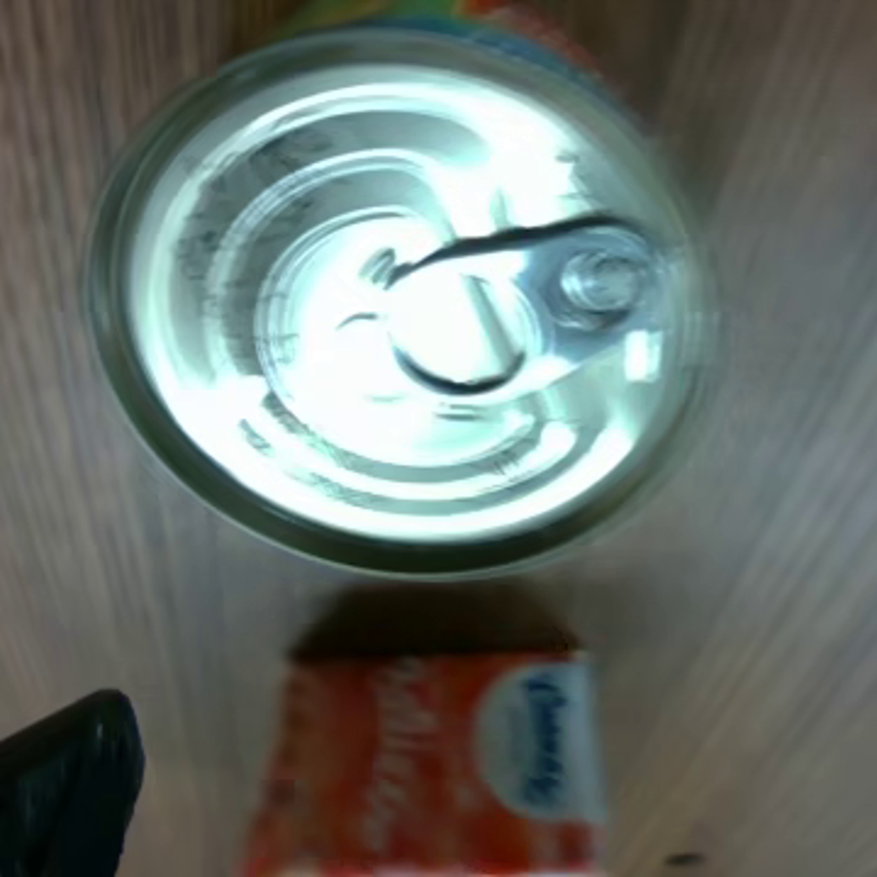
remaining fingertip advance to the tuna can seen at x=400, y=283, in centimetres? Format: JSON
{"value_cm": 2.2}
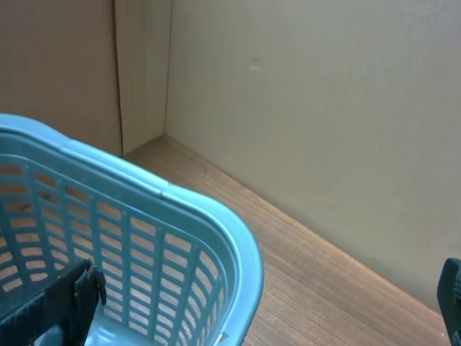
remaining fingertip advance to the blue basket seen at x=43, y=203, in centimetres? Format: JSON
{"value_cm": 20.4}
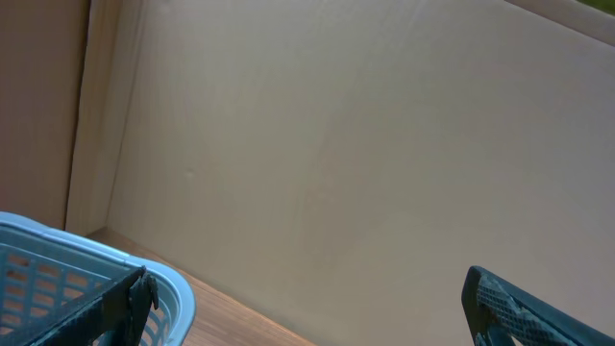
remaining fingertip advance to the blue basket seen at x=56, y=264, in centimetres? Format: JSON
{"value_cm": 21.4}
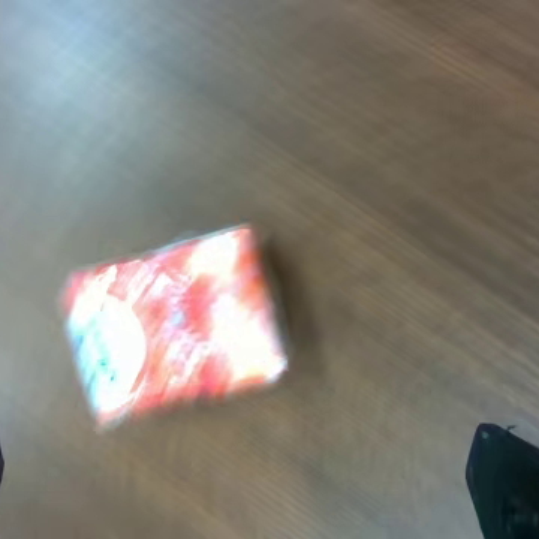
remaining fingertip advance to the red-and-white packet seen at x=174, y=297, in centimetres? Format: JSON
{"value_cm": 7.9}
